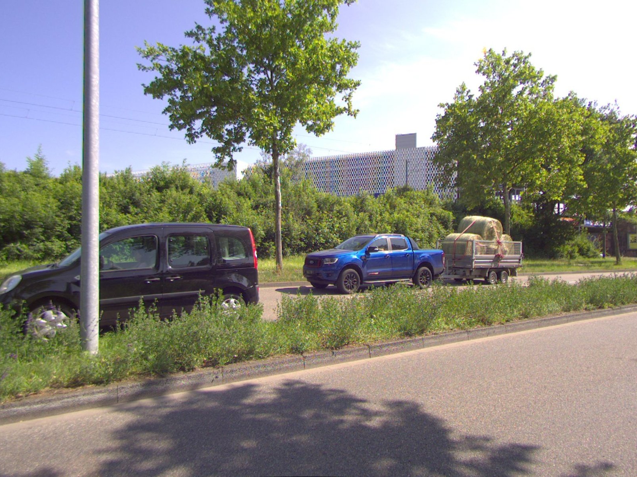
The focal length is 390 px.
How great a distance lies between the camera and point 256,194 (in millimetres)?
34635

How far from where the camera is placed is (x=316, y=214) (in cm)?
3254

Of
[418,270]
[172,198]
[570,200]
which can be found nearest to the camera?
[418,270]

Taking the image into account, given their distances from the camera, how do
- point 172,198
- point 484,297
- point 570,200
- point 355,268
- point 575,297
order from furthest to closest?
point 570,200 → point 172,198 → point 355,268 → point 575,297 → point 484,297

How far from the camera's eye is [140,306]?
628 centimetres

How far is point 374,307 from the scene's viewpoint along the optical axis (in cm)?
686

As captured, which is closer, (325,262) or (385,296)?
(385,296)

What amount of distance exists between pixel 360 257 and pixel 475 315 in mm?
5735

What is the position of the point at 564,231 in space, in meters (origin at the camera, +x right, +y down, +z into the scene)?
(28.39, -0.81, 46.09)

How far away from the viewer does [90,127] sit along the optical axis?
4.14 metres

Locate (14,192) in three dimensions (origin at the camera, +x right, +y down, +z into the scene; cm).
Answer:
(-1771, -257, 2237)

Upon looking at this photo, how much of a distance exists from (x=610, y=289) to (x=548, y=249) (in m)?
41.3

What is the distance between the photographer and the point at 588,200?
30.4m

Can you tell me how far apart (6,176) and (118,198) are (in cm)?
677

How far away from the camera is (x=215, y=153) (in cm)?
1715

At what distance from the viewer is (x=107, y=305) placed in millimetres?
6058

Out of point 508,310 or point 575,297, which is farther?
point 575,297

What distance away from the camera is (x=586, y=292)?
29.3 feet

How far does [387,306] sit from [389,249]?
6.49 meters

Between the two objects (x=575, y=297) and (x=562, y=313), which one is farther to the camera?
(x=575, y=297)

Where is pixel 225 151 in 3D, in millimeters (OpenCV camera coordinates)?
(-3904, -3536, 16404)

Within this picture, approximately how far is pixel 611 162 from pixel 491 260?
22.4 m

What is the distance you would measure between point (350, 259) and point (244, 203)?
1834 centimetres
